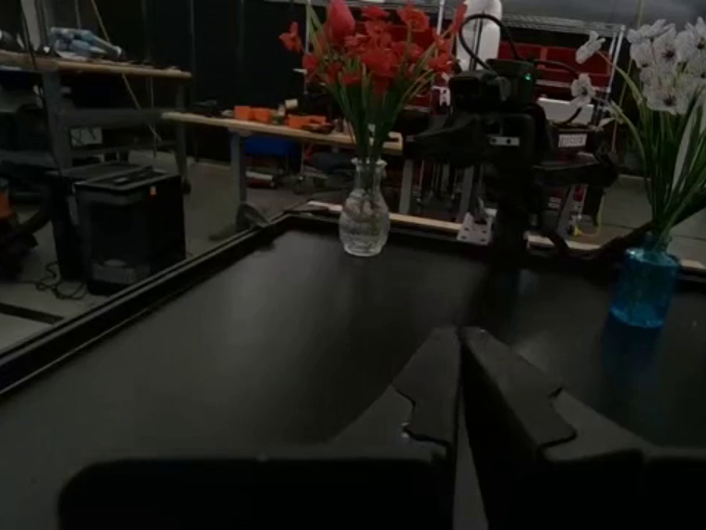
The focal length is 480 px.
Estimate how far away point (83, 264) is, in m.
2.263
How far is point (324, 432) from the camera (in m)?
0.347
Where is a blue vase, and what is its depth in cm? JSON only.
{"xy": [649, 267], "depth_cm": 55.5}
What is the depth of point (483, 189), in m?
0.756
